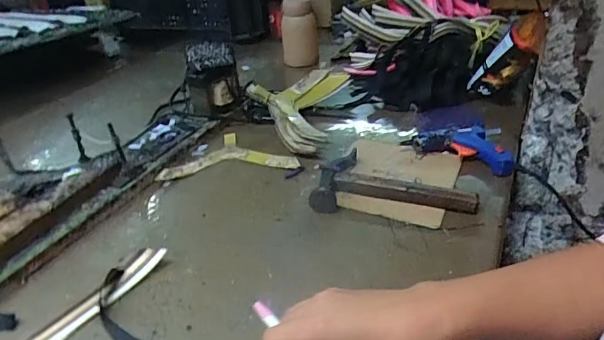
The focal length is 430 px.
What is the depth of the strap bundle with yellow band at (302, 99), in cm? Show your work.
Edge pixels: (245, 85), (347, 85)
Real span ≈ 16.9 cm
Span in the image = 347 − 245 = 102 px
Distance = focal length × real span / span in the image = 430 × 16.9 / 102 = 71.2 cm
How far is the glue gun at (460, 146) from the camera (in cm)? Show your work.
Edge pixels: (413, 136), (515, 167)
Real span ≈ 14.3 cm
Span in the image = √((515 − 413)² + (167 − 136)²) = 107 px
Distance = focal length × real span / span in the image = 430 × 14.3 / 107 = 57.5 cm
